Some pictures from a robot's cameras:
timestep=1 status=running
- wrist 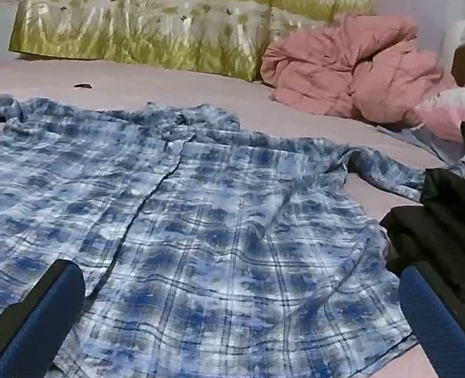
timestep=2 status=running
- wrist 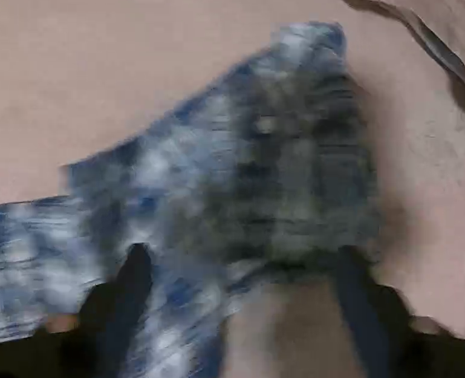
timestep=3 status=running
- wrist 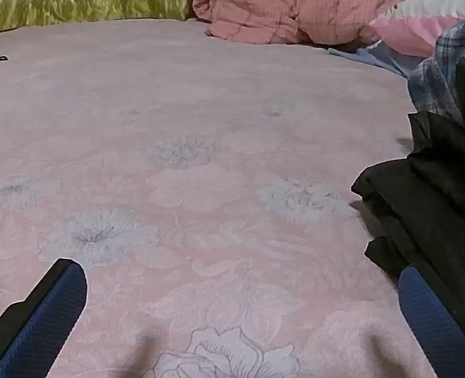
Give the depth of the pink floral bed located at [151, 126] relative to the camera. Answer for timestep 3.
443 mm
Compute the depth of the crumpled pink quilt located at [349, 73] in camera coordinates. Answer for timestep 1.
1152 mm
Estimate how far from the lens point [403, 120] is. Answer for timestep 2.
241 mm
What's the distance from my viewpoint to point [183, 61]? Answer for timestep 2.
296 mm
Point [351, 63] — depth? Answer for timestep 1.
1133 mm
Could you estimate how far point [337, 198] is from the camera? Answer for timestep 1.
492 mm
